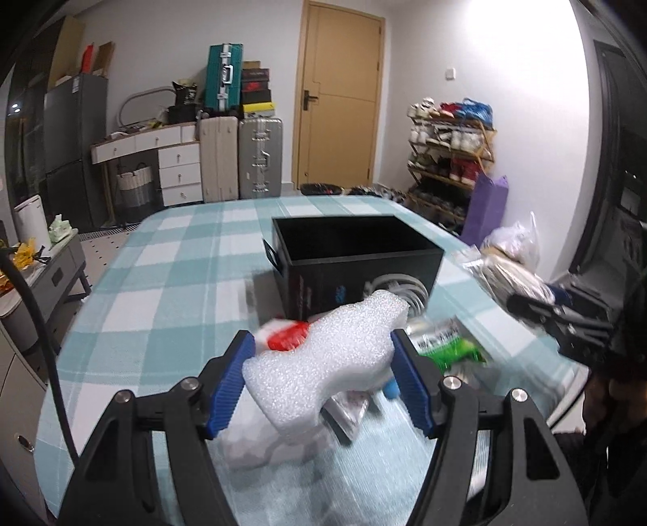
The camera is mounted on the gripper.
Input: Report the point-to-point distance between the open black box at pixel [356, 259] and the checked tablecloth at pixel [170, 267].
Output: 0.27m
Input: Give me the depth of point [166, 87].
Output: 1.39m
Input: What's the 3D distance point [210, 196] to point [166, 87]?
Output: 1.16m
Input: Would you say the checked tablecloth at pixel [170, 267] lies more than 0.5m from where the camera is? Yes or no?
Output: no
